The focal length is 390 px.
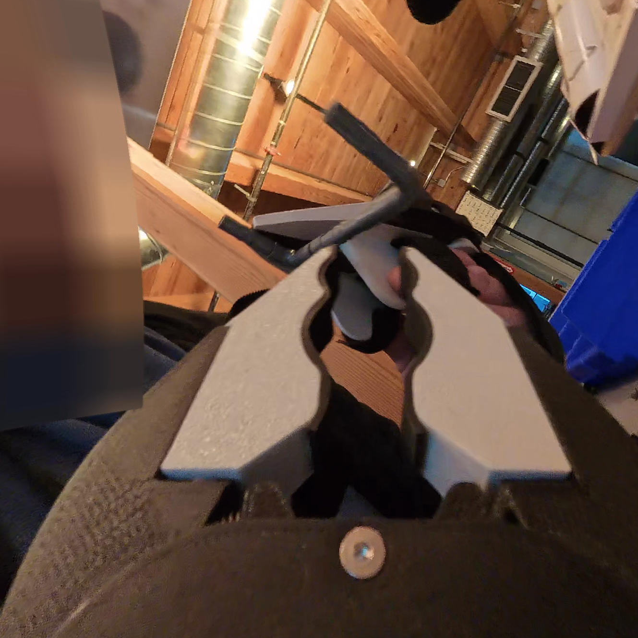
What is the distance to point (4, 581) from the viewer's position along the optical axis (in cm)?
22.8

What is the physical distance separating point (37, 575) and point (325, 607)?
3.8 centimetres

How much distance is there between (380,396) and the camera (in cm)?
91.7

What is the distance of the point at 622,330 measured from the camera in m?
0.384

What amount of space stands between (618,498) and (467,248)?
19.6cm

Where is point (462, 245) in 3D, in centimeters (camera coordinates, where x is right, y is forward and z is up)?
(9.2, 22.8, 4.7)

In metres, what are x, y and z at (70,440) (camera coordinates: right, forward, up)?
(-0.160, 0.291, -0.078)

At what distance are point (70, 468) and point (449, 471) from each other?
11.13 inches

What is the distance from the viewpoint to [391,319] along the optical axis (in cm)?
21.4

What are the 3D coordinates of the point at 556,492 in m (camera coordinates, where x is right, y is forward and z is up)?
(0.038, 0.058, -0.027)

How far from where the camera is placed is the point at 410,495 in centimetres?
36.9

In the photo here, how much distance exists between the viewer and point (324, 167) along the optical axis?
12.091ft

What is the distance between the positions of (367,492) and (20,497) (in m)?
0.250

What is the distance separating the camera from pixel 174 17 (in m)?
1.552

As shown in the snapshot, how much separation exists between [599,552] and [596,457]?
0.62 inches

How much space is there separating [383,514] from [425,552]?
34.7 centimetres

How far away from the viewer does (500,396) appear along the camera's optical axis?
7.3 cm

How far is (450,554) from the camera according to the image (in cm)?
5.0
